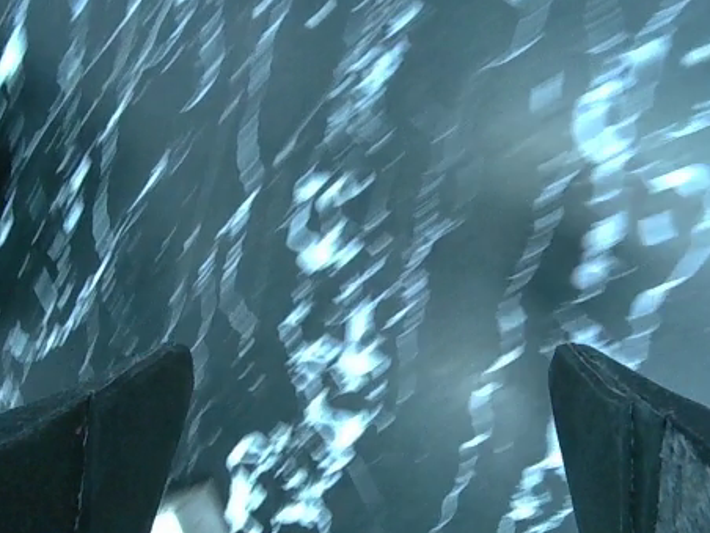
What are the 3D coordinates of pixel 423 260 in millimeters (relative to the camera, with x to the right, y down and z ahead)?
(30, -3, 267)

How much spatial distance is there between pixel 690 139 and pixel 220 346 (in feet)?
0.742

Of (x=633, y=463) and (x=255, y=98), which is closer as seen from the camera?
(x=633, y=463)

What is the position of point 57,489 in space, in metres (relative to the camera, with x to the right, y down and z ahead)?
(-0.042, 0.032, 0.090)

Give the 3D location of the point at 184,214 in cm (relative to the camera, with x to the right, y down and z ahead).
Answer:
(-8.1, -2.5, 30.3)

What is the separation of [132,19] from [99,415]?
0.819 feet

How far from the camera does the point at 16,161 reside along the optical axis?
33.2 cm

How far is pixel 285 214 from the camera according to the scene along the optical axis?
0.939 feet

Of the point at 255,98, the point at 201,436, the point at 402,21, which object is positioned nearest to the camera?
the point at 402,21

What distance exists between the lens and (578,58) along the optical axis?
9.34 inches

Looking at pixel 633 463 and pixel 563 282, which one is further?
pixel 563 282

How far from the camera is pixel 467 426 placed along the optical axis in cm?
26.9

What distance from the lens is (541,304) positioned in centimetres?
25.3

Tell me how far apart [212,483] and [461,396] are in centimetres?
13.9

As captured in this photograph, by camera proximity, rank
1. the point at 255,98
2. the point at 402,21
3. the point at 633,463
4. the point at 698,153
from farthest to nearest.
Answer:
1. the point at 255,98
2. the point at 402,21
3. the point at 698,153
4. the point at 633,463

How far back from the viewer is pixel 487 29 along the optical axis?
247mm

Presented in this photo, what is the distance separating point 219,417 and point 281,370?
0.044 meters

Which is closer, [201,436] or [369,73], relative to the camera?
[369,73]

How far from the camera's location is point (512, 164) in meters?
0.250

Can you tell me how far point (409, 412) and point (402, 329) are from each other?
3.9 centimetres

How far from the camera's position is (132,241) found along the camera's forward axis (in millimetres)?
315

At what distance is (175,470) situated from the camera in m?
0.324
